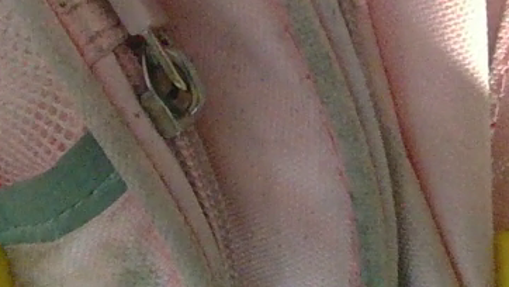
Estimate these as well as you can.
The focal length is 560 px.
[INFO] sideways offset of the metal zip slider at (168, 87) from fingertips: left 1 centimetre
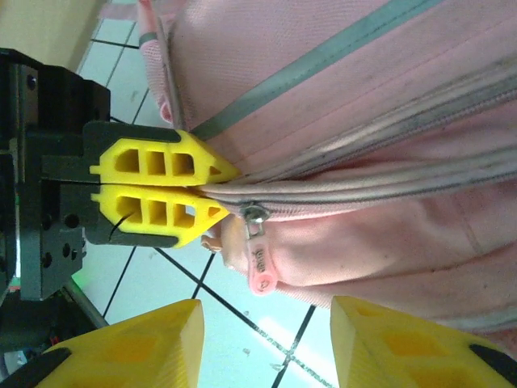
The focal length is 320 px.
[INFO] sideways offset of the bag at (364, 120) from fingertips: right 4 centimetres
